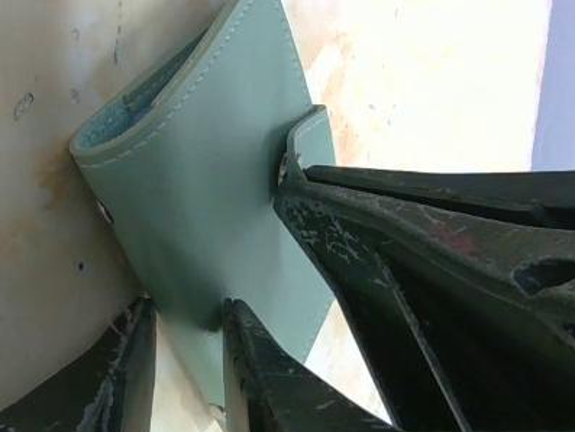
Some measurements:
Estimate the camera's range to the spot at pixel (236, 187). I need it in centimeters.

14.8

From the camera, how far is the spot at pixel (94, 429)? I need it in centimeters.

8.0

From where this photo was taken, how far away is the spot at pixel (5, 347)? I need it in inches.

4.5

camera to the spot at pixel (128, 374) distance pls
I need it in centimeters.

11.3

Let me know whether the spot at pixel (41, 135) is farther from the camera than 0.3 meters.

no

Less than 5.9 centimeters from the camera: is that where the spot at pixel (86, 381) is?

no

